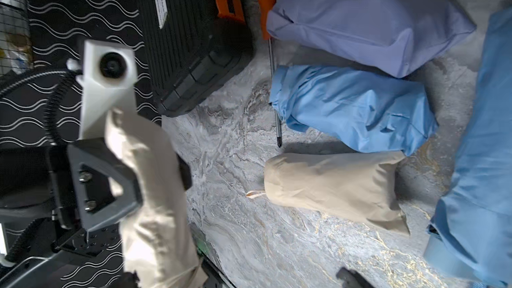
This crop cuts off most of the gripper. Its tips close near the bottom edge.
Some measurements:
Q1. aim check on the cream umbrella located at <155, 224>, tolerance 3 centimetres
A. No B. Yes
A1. A

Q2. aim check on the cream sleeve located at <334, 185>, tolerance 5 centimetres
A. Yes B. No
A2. B

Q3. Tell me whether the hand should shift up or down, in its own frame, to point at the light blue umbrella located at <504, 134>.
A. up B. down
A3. A

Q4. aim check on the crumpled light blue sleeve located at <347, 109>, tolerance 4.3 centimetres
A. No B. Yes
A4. A

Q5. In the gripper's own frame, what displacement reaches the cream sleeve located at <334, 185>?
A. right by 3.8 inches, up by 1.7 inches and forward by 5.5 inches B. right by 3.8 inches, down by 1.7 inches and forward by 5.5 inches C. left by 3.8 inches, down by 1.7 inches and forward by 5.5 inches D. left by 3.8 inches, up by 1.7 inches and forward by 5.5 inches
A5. B

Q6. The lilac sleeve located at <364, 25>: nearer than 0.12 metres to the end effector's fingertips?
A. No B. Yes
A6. A

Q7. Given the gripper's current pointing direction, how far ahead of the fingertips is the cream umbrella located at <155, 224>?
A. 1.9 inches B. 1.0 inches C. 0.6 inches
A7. A

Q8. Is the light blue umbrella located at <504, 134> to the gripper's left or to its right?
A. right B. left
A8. A

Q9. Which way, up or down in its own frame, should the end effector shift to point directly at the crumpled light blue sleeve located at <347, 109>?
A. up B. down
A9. A

